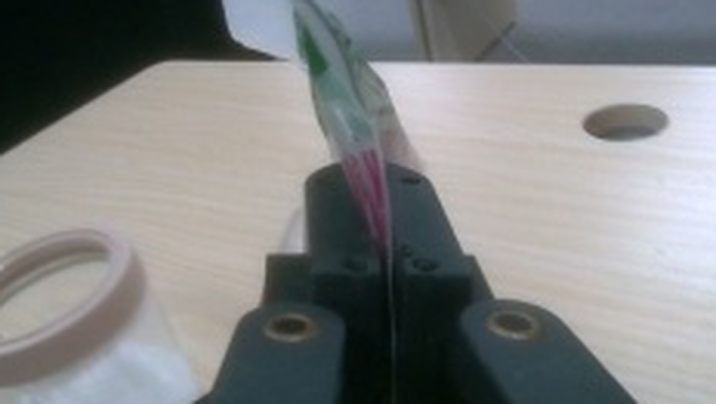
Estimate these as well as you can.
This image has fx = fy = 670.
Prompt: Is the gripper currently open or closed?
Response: Closed on an item

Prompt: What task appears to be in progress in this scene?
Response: The gripper appears to be lifting or moving a thin plastic packet above a table.

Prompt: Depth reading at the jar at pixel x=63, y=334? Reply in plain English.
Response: I'd say 23.1 cm.

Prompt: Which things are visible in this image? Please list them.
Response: Black gripper, plastic packet, open jar, wooden table

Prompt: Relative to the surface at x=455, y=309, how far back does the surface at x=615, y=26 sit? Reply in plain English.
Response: Depth difference is 200.7 cm.

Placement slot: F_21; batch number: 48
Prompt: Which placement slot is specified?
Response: F_21

